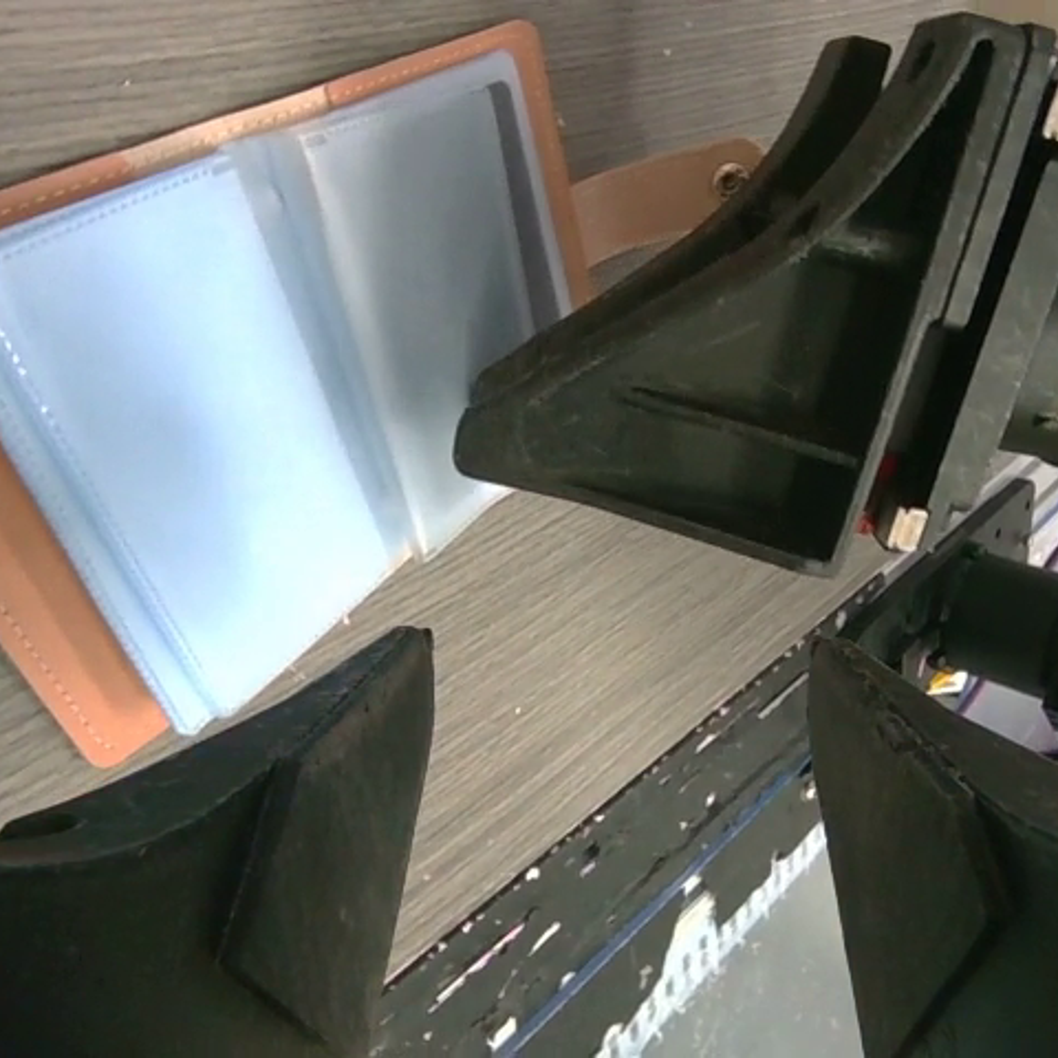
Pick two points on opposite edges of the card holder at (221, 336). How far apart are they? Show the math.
Actual span ≈ 9.5 cm
Edge pixels: (206, 159), (366, 593)
Span in pixels = sqrt((366 - 206)^2 + (593 - 159)^2) = 463 px
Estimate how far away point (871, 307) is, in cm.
17.8
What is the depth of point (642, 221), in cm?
26.0
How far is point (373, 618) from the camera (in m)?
0.23
